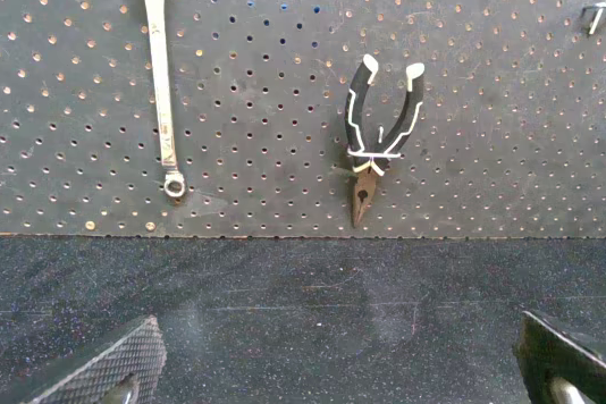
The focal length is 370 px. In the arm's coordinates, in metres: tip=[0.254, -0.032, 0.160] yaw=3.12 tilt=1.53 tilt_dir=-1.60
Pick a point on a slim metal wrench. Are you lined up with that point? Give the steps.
Slim metal wrench: at (162, 99)
Spot straight below the gripper: below the picture
Offset right in the picture ≈ -0.150 m
Offset up in the picture ≈ 0.222 m
Picture right, in the arm's axes = (cos(yaw), sin(yaw)) = (cos(3.12), sin(3.12)) = (-1.000, 0.022)
Picture up, in the arm's axes = (-sin(yaw), cos(yaw)) = (-0.022, -1.000)
Move = offset right × picture right + offset up × picture up = -0.150 × (-1.000, 0.022) + 0.222 × (-0.022, -1.000) = (0.145, -0.225) m
Goal = tip + move = (0.254, -0.032) + (0.145, -0.225) = (0.399, -0.257) m
Distance to move = √(0.145² + (-0.225)²) = 0.268 m
Lined up (within 0.02 m)? 0.268 ≥ 0.02, so no
